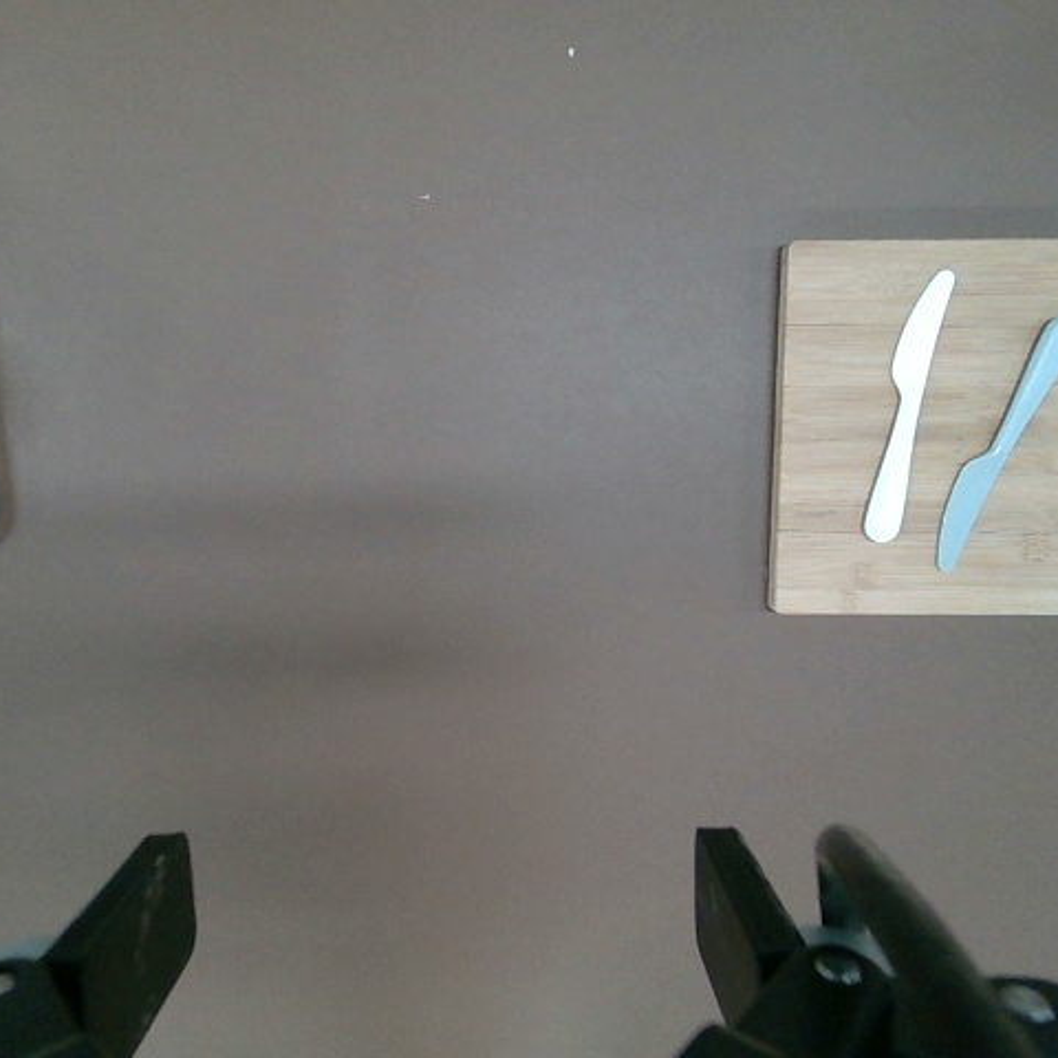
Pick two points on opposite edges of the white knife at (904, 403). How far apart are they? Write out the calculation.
True span ~ 16.8 cm
Opposite edges: (875, 541), (932, 278)
Span in pixels = sqrt((932 - 875)**2 + (541 - 278)**2) = 269 px
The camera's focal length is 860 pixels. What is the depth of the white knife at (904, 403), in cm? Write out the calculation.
Depth = focal length * true span / span in pixels = 860 * 16.8 / 269 = 53.7 cm
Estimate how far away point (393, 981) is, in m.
0.615
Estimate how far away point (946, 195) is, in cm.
53.6
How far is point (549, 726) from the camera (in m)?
0.587
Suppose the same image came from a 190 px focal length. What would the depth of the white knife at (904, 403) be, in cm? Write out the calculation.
Depth = focal length * true span / span in pixels = 190 * 16.8 / 269 = 11.9 cm
